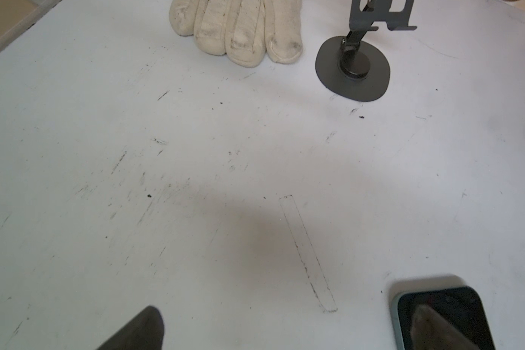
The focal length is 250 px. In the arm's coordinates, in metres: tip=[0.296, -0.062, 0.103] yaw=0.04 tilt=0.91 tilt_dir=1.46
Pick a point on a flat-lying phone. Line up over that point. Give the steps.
Flat-lying phone: pixel (476, 313)
Where the gripper would land: (264, 310)
Gap right in the image ≈ 0.163 m
Gap up in the image ≈ -0.004 m
Image right, in the arm's axes = (cos(yaw), sin(yaw)) = (cos(0.04), sin(0.04)) = (0.999, 0.040)
Image up, in the arm's axes = (-sin(yaw), cos(yaw)) = (-0.040, 0.999)
Move = gap right × image right + gap up × image up = 0.163 × (0.999, 0.040) + (-0.004) × (-0.040, 0.999) = (0.163, 0.003) m
Goal = tip + move = (0.296, -0.062) + (0.163, 0.003) = (0.459, -0.059) m
Length of the move = √(0.163² + 0.003²) = 0.163 m
Lined up to begin with (within 0.02 m)? 0.163 ≥ 0.02, so no
